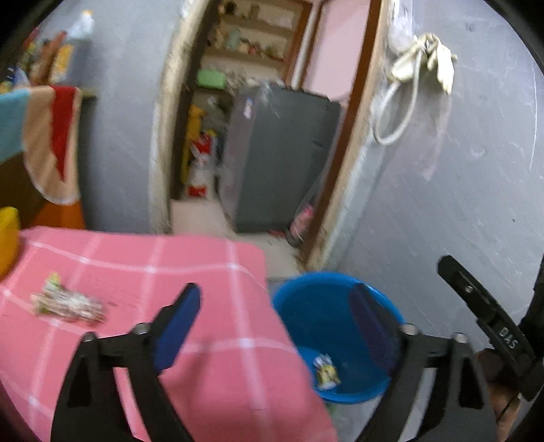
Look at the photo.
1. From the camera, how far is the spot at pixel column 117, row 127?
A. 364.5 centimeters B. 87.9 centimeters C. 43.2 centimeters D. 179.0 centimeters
C.
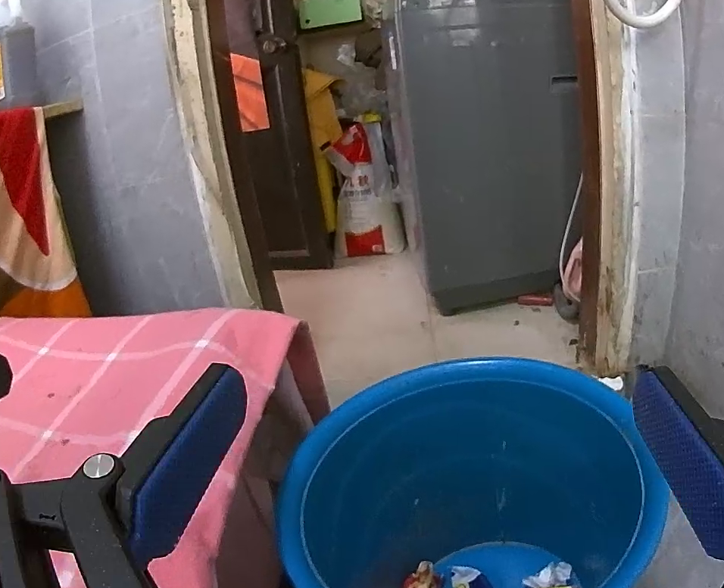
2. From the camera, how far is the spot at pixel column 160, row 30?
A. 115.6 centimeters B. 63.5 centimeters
B.
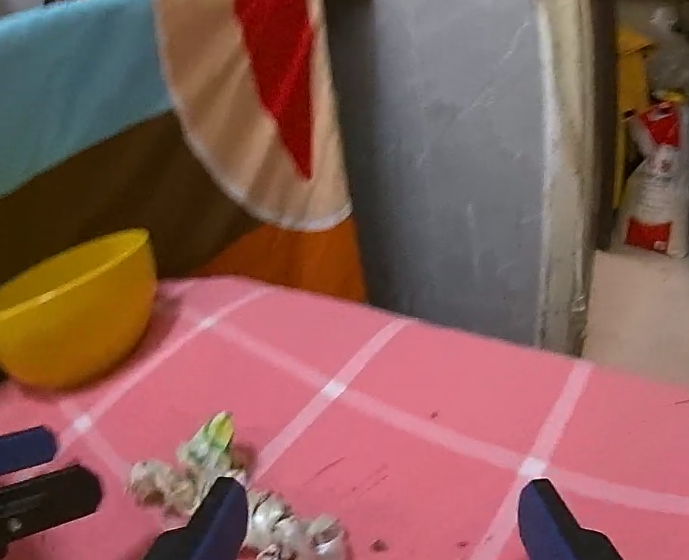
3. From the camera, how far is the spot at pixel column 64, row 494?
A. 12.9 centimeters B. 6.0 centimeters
A.
